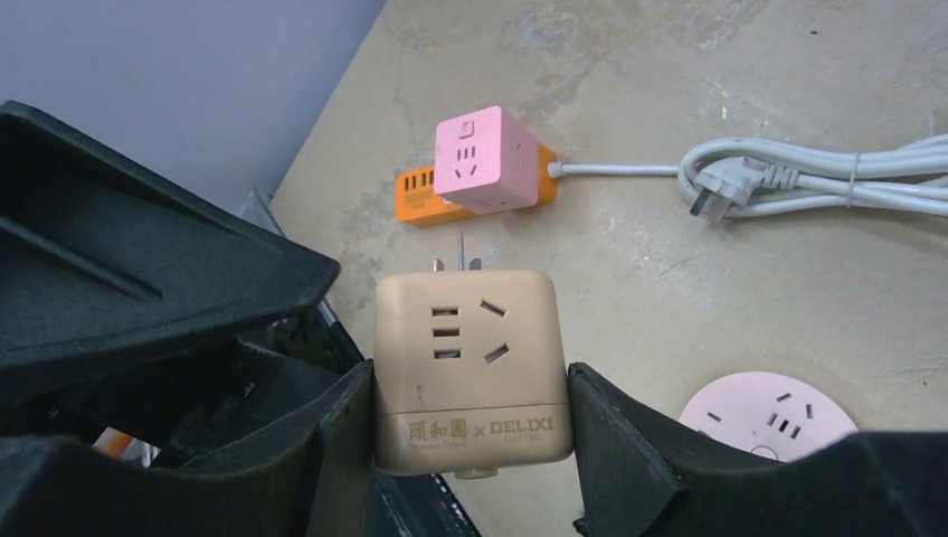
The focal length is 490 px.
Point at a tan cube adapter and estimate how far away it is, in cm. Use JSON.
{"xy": [467, 369], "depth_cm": 13.4}
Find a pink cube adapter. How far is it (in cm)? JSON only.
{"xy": [486, 157], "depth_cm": 34.5}
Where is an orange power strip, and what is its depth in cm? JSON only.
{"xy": [416, 204], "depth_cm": 45.9}
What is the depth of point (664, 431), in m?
0.082
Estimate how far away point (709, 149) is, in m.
0.314
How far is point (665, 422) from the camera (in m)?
0.085
